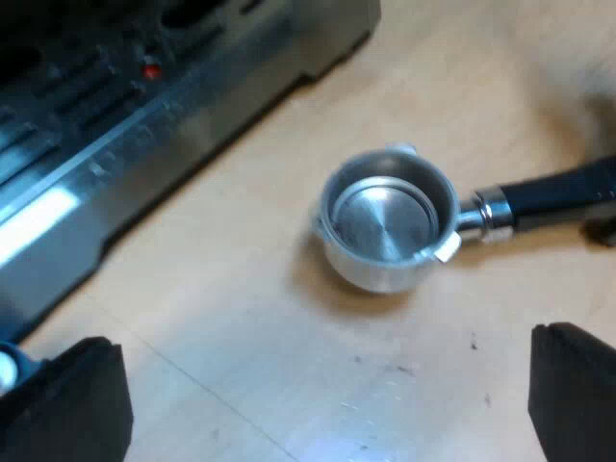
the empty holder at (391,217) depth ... 0.280 metres.
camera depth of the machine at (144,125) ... 0.276 metres.
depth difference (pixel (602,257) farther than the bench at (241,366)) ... 0.046 metres.
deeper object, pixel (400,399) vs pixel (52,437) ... Pixel (400,399).
